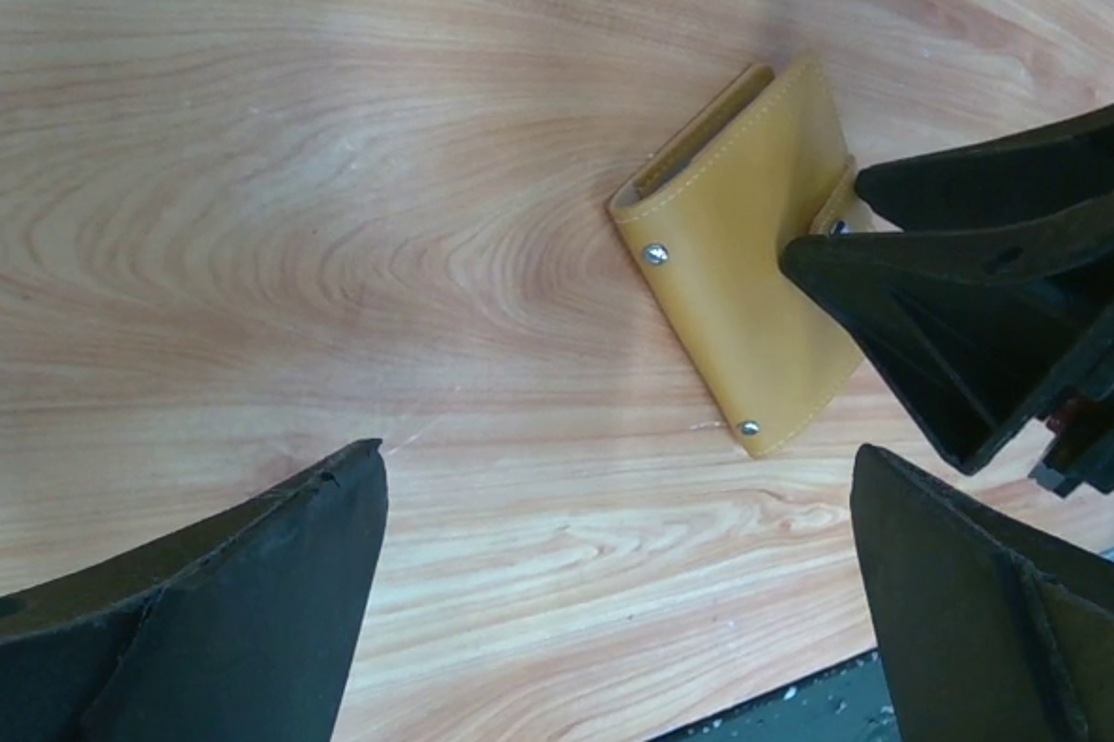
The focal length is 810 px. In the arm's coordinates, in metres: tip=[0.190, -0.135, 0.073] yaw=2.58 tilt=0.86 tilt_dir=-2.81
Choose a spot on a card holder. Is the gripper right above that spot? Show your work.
Card holder: at (745, 186)
Spot straight below the gripper: (451, 372)
Gap right in the picture ≈ 0.082 m
Gap up in the picture ≈ 0.046 m
Picture right, in the arm's axes = (cos(yaw), sin(yaw)) = (cos(2.58), sin(2.58)) = (-0.846, 0.533)
Picture up, in the arm's axes = (-sin(yaw), cos(yaw)) = (-0.533, -0.846)
Move = gap right · picture right + gap up · picture up = 0.082 · (-0.846, 0.533) + 0.046 · (-0.533, -0.846) = (-0.094, 0.005) m
New position = tip + move = (0.190, -0.135) + (-0.094, 0.005) = (0.096, -0.130) m
Length of the move = √((-0.094)² + 0.005²) = 0.094 m
Lined up (within 0.02 m)? 0.094 ≥ 0.02, so no
